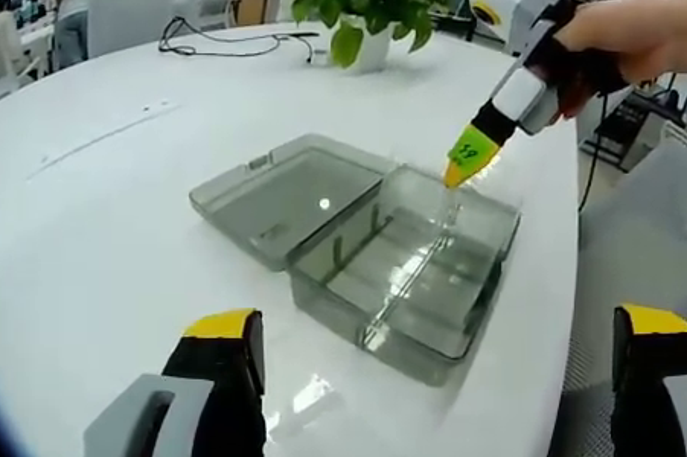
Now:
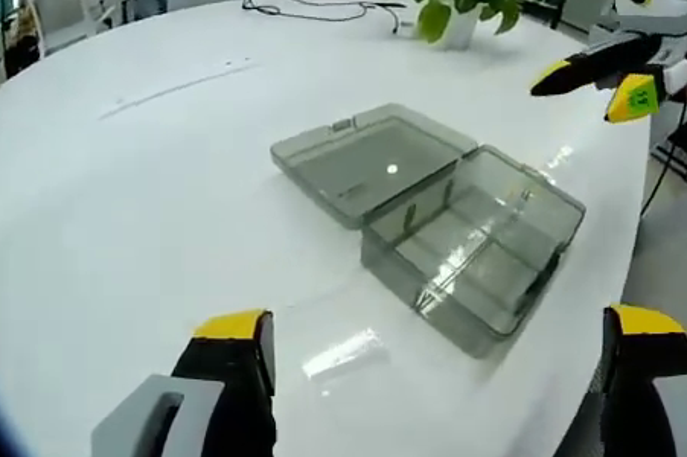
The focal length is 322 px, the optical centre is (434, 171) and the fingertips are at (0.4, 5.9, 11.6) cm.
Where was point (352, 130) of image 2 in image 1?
[269, 166]
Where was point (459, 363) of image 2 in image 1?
[415, 395]
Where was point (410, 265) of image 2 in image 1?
[344, 301]
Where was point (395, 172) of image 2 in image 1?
[328, 206]
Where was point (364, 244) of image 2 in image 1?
[295, 285]
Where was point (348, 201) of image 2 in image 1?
[270, 242]
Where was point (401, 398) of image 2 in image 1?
[364, 441]
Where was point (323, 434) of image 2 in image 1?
out of view
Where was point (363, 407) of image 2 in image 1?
out of view
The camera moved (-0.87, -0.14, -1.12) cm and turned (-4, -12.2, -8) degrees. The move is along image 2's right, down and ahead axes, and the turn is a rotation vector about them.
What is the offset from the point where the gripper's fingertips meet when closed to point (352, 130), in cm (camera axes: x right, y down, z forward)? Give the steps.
Same point in image 1: (269, 166)
Lens distortion: too large to triangulate
Estimated depth ~ 30.6 cm
Right of the camera ~ -8.0 cm
Down from the camera ~ -4.1 cm
Offset = (right, down, depth) - fingertips = (-8.0, -4.1, 30.6) - (0.4, 5.9, 11.6) = (-8.4, -10.0, 19.0) cm
Between the fingers? no
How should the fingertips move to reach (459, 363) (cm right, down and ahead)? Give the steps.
Same point in image 1: (415, 395)
Lens distortion: too large to triangulate
Estimated depth ~ 17.7 cm
Right of the camera ~ 1.5 cm
Down from the camera ~ 12.1 cm
Offset = (right, down, depth) - fingertips = (1.5, 12.1, 17.7) - (0.4, 5.9, 11.6) = (1.1, 6.2, 6.1) cm
Between the fingers? no
